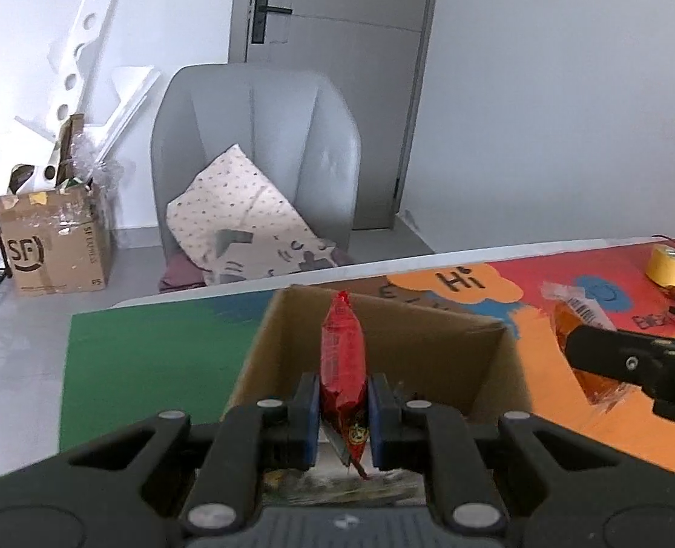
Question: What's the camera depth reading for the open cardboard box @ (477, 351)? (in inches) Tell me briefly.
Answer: 11.4 in.

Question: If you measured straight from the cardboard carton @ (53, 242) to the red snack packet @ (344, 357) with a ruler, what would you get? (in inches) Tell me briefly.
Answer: It comes to 63.8 in.

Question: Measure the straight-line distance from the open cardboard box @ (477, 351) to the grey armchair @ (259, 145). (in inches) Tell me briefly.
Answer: That's roughly 32.8 in.

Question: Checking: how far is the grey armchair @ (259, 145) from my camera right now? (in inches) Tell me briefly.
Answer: Around 39.2 in.

